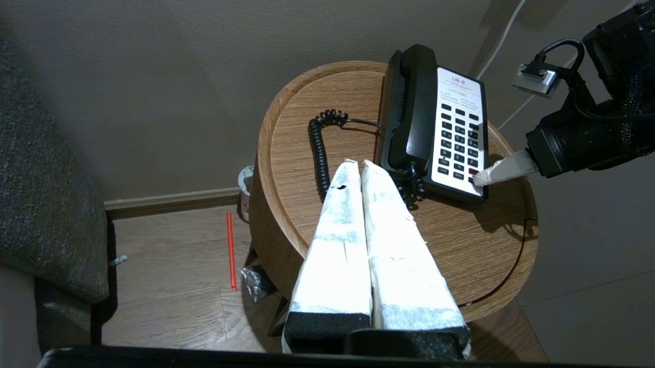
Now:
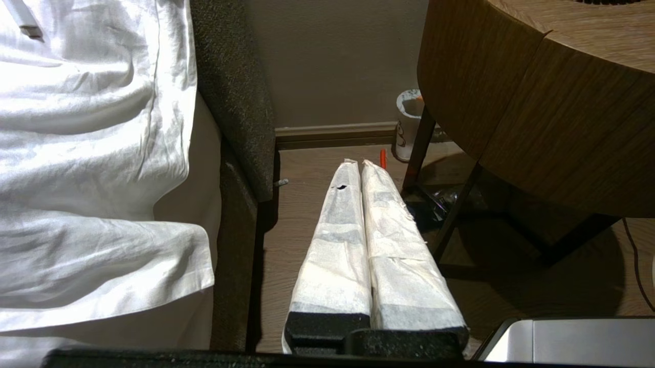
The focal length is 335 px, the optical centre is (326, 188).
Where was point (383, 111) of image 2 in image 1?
[227, 179]
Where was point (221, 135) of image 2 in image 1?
[35, 275]
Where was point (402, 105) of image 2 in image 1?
[243, 182]
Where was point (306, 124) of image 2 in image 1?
[143, 197]
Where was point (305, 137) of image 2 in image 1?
[143, 207]
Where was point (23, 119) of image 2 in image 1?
out of view
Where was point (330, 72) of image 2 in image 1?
[166, 158]
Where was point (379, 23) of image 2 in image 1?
[214, 123]
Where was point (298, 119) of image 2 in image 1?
[133, 194]
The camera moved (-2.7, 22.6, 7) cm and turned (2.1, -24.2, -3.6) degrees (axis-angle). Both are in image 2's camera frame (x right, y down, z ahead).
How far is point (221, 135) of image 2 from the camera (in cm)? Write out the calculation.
Match in image 1: (35, 275)
Lens distortion: small
With the camera's turn undone = (35, 275) rotated by (-2.1, 24.2, 3.6) degrees = (220, 257)
Shift in y = 257 - 135 = 122 px
Pixels from centre = 257 - 188 = 69 px
Depth = (focal length * move down - pixels from centre * move ahead) / shift = (335 * 22.6 - 69 * 7) / 122 = (7571 - 483) / 122 = 7088 / 122 = 58.1 cm
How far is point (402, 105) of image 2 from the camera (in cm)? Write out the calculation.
Match in image 1: (243, 182)
Lens distortion: small
With the camera's turn undone = (243, 182) rotated by (-2.1, 24.2, 3.6) degrees = (387, 194)
Shift in y = 194 - 105 = 89 px
Pixels from centre = 194 - 188 = 6 px
Depth = (focal length * move down - pixels from centre * move ahead) / shift = (335 * 22.6 - 6 * 7) / 89 = (7571 - 42) / 89 = 7529 / 89 = 84.6 cm
